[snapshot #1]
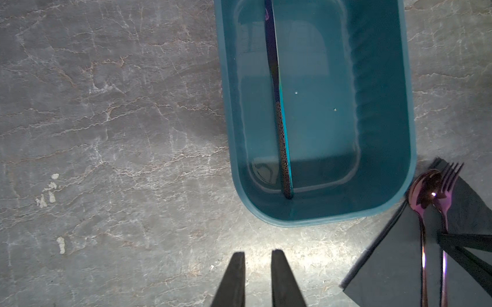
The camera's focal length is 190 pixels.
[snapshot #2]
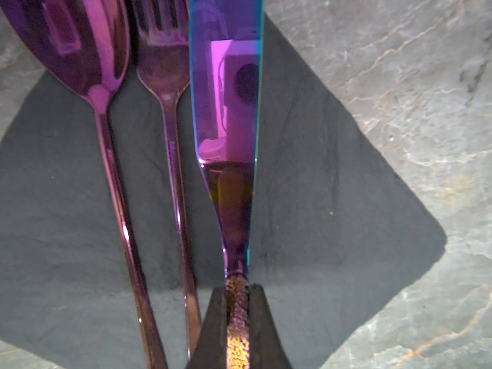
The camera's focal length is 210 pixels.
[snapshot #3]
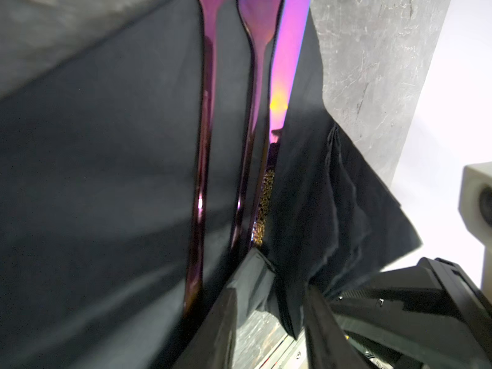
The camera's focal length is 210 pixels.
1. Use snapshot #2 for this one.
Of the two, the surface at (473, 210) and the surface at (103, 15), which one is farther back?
The surface at (473, 210), it's more distant.
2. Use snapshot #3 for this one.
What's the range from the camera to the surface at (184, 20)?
Roughly 7.0 cm from the viewpoint.
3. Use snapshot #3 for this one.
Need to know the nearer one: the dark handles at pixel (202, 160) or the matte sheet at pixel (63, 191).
That's the matte sheet.
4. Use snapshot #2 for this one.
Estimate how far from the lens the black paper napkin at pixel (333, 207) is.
10.8 cm from the camera.
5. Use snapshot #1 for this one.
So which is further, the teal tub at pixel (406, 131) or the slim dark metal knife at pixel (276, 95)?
My answer is the slim dark metal knife.
